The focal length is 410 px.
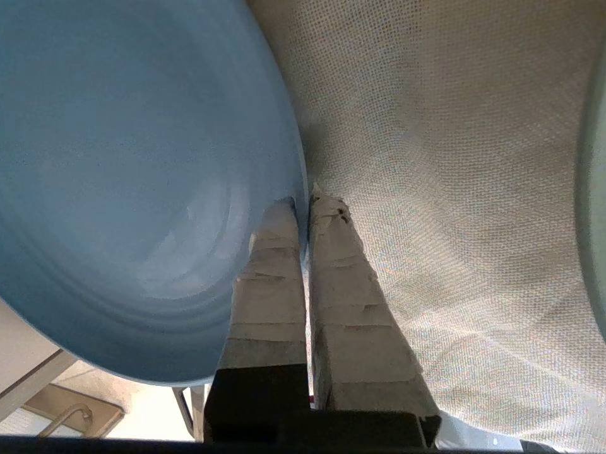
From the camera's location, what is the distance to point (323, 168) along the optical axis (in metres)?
0.129

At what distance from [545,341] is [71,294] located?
21.3 centimetres

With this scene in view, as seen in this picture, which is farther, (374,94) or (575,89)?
(374,94)

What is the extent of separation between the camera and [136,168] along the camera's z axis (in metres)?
0.169

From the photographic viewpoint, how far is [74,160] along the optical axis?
0.182 metres

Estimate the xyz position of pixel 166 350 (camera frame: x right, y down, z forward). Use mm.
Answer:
(-68, 62, 198)

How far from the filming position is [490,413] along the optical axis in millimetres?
156

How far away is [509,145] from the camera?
0.307 ft

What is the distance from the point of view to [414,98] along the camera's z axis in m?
0.097

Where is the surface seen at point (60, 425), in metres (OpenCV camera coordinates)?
(-0.766, 0.630, 1.220)

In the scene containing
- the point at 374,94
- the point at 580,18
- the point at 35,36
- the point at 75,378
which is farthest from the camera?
the point at 75,378

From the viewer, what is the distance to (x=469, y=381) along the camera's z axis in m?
0.154

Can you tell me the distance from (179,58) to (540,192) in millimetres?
110

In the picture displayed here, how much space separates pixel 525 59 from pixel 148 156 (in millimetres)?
132

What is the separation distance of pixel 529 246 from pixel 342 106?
5.9 centimetres

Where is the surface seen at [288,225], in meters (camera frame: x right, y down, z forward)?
(-0.004, 0.000, 0.118)

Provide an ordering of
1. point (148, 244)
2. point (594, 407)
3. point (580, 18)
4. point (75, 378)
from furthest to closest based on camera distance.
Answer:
point (75, 378) → point (148, 244) → point (594, 407) → point (580, 18)

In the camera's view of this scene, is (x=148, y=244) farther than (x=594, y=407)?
Yes

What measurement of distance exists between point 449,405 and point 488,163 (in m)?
0.103

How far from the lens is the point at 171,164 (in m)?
0.158

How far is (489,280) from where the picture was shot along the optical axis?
0.385 feet

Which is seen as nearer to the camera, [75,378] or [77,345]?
[77,345]
